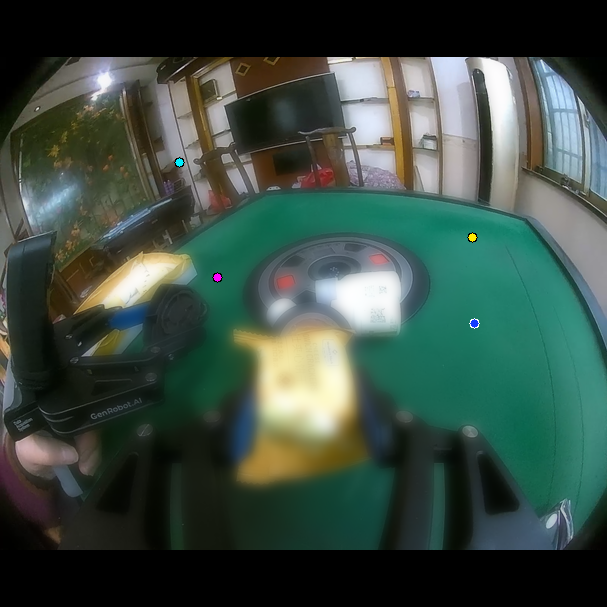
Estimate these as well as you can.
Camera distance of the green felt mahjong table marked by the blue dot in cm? approximately 18.0 cm
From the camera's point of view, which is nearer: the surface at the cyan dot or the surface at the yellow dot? the surface at the yellow dot
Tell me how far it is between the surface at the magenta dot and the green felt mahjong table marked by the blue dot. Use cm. approximately 32.5 cm
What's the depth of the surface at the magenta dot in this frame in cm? approximately 31.8 cm
